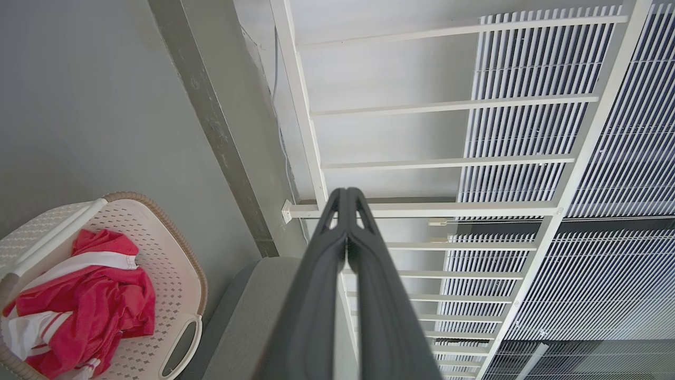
Depth-wise, which is further back, the surface at (169, 333) or the surface at (214, 227)? Answer: surface at (214, 227)
Depth-wise, which is further back, the surface at (266, 94) or the surface at (383, 138)? Answer: surface at (383, 138)
Depth-wise, which is further back, the basket located at (173, 275) or the surface at (482, 110)? Answer: surface at (482, 110)
Depth-wise, which is further back, the surface at (183, 88) or the surface at (584, 269)? Answer: surface at (584, 269)
Please give distance of the basket located at (173, 275) from the surface at (266, 94). (Unit: m) Number only. Answer: 0.623
If I drew a straight line from the surface at (383, 138) to the surface at (169, 333), how long would it be (m)? Number only. Answer: 0.875
I'm wondering how far the surface at (214, 227) is from the surface at (183, 88). (Unit: m) Number only. Answer: 0.357
